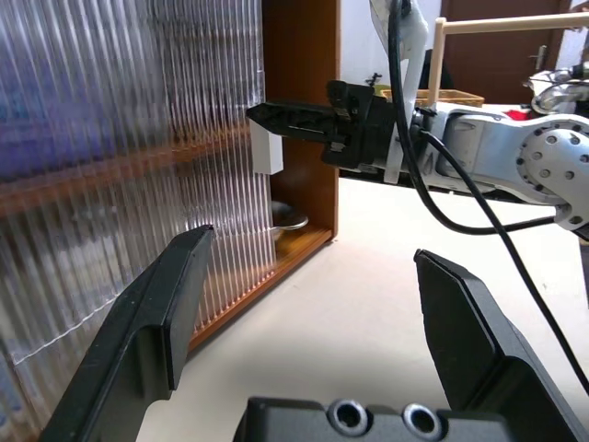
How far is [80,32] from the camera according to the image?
7.61 inches

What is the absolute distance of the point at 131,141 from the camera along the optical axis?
23.1 cm

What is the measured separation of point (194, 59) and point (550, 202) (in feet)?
0.86

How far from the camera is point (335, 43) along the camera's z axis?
0.37 metres

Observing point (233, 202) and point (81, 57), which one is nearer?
point (81, 57)

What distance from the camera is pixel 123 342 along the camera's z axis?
6.4 cm

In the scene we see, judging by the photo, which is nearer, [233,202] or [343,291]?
[233,202]

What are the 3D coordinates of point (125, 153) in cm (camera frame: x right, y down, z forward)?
(-10.7, -4.3, 22.9)

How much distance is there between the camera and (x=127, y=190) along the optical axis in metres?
0.23

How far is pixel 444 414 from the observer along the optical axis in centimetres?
6.0

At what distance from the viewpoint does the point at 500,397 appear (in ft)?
0.24

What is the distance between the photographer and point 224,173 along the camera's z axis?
29.8 cm

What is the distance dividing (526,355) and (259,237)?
289 mm

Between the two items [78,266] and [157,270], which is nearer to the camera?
[157,270]

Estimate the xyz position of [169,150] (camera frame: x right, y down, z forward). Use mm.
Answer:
(-87, -50, 254)

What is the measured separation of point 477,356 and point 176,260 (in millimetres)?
68

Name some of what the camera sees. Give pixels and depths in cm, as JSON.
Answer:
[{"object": "steel bowl", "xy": [289, 218], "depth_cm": 48.7}]

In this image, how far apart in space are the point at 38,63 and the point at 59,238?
0.09 m
